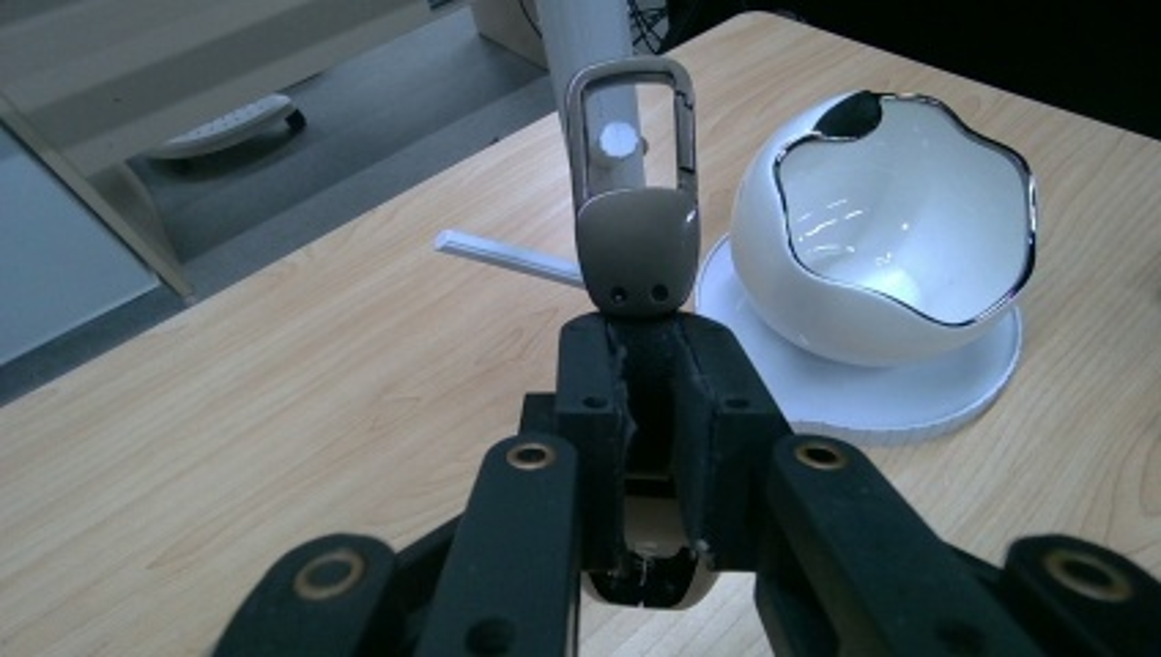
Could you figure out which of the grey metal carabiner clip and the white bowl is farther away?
the white bowl
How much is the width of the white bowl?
13.4 cm
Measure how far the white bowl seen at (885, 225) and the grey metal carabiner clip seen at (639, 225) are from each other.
27.6 cm
